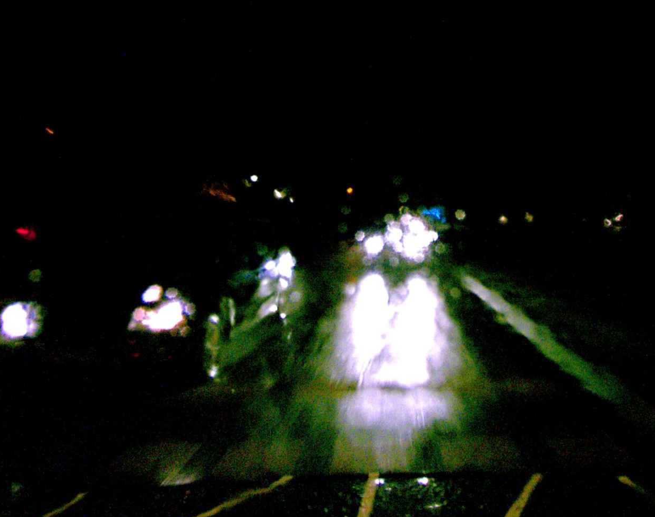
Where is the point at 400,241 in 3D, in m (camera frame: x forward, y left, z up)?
(17.28, -2.62, 0.60)

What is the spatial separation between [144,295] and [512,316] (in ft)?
17.0

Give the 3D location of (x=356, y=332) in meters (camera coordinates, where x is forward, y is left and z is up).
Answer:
(7.29, -0.45, -1.10)

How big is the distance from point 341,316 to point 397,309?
1.00 meters

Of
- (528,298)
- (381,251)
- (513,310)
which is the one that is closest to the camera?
(513,310)

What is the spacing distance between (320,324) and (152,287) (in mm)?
3984

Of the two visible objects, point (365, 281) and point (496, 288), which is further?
point (365, 281)

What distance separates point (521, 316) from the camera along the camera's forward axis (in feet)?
22.6

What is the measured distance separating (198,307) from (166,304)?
0.27 metres

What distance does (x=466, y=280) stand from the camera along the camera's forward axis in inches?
471

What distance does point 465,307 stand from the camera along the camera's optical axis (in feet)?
27.4

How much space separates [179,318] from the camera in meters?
4.52

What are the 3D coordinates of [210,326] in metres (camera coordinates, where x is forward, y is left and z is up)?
(5.20, 1.20, -0.70)

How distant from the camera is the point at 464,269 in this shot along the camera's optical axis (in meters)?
12.7

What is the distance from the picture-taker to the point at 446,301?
356 inches

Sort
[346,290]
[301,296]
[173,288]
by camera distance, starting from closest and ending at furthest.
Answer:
[173,288]
[301,296]
[346,290]

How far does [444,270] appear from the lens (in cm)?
1370

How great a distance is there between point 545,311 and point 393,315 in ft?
7.90

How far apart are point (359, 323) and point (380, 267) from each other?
24.1 ft

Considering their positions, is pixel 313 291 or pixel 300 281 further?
pixel 300 281

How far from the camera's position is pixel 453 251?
1841cm

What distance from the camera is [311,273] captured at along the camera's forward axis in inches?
635

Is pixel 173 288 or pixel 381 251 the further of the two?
pixel 381 251
